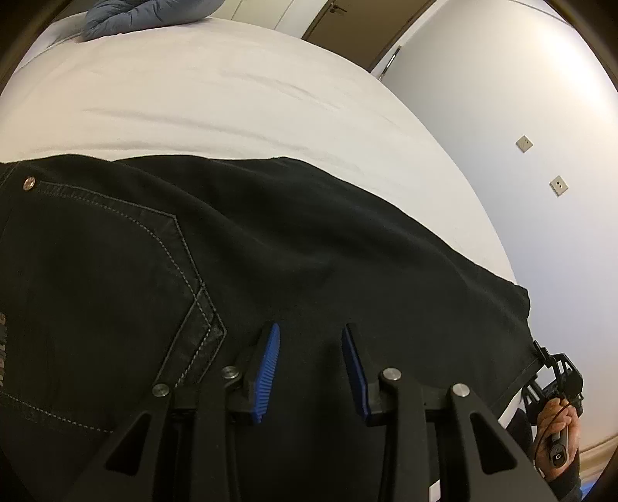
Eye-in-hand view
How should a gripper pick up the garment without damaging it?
Pinch a fold of the fabric gently and lift it slowly so the cloth doesn't snag or tear.

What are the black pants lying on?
The black pants are lying on a bed with a white sheet.

What is the distance between the camera and the surface at (320, 91)? Reply in plain English.
The depth at the surface at (320, 91) is 0.371m.

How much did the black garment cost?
I can't tell its price from the photo.

Distance of the white bed near (231, 96) from the lens? Reply in plain English.
The camera sees the white bed near (231, 96) at a depth of 0.237m.

